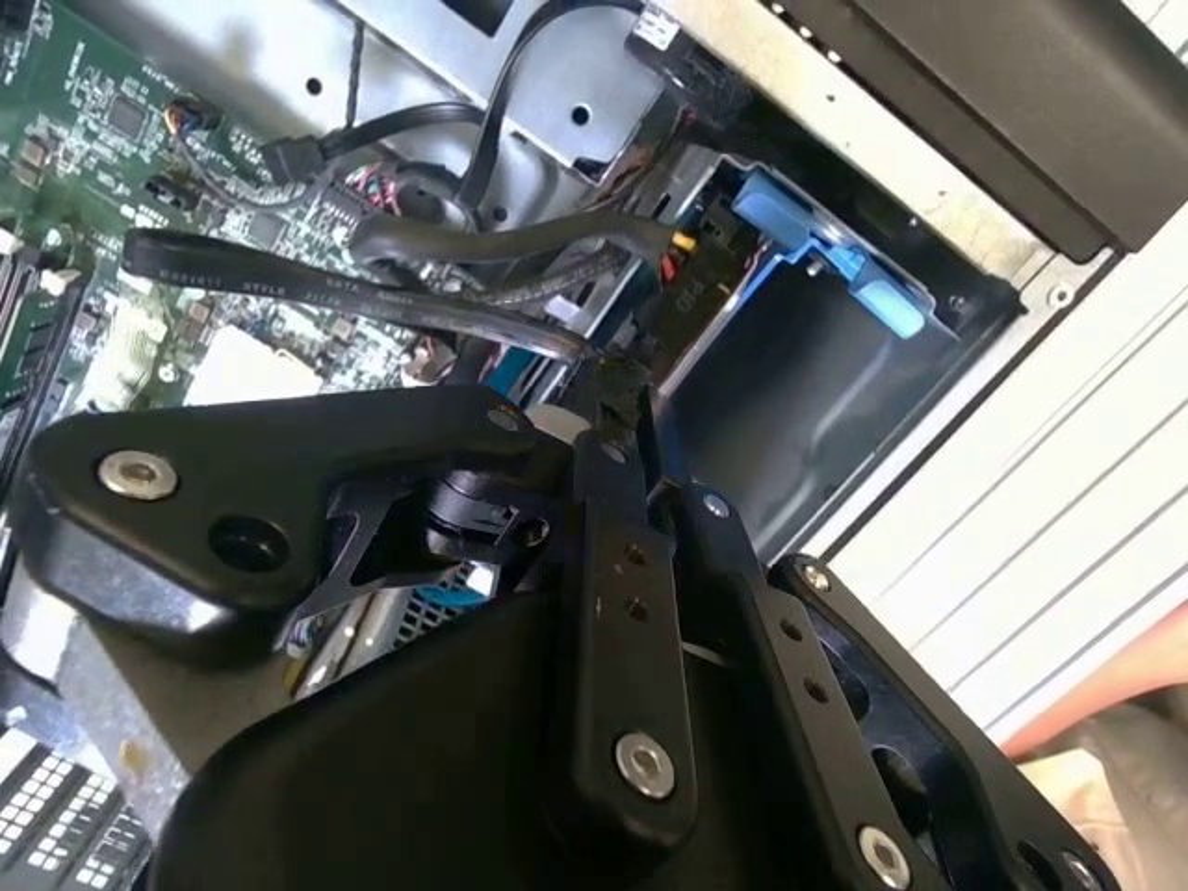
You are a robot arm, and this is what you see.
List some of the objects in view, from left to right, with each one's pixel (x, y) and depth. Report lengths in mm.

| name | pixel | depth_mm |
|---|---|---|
| green circuit board | [88, 156] | 272 |
| blue plastic drive bracket | [797, 232] | 149 |

